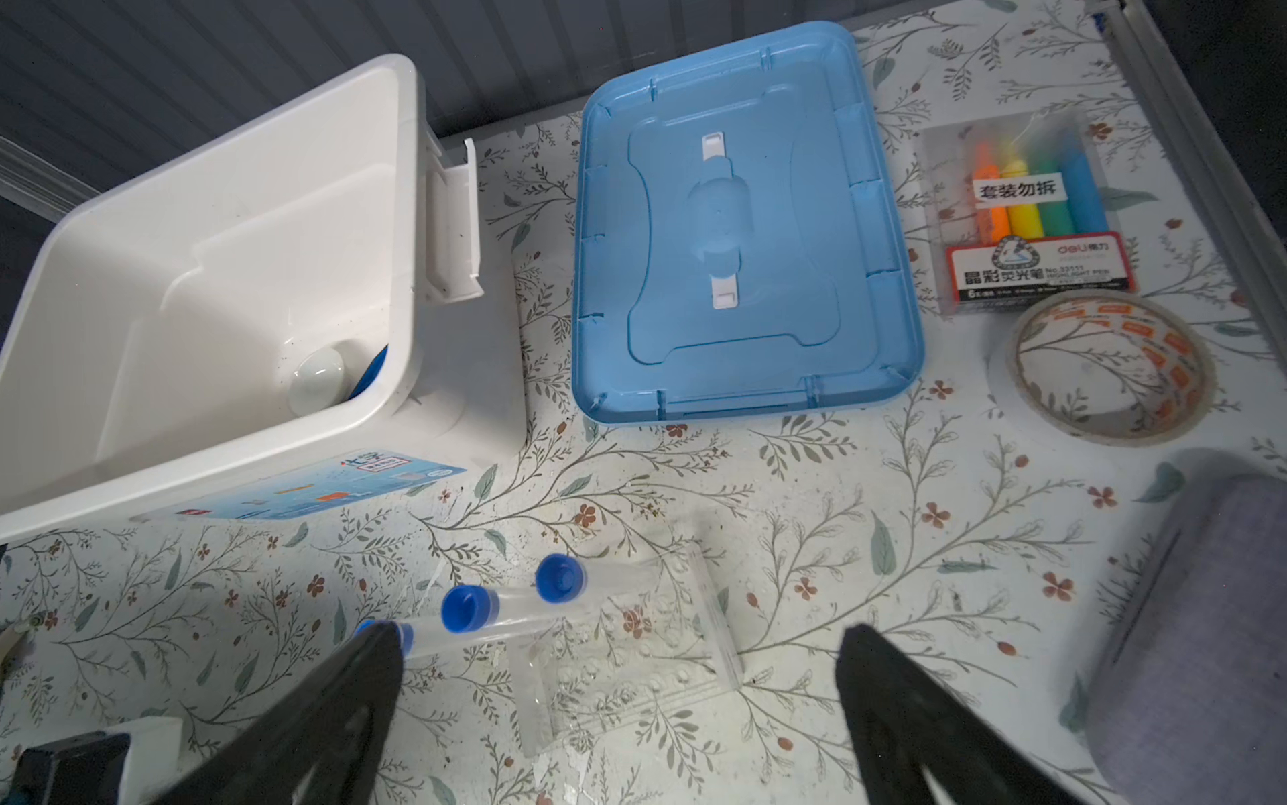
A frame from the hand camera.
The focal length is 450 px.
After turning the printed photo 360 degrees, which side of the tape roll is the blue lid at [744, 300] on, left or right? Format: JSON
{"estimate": "left"}
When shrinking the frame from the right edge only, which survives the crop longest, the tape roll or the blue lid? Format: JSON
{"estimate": "the blue lid"}
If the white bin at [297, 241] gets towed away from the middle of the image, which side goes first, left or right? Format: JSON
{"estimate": "left"}
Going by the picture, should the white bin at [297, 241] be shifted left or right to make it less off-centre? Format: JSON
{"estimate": "right"}
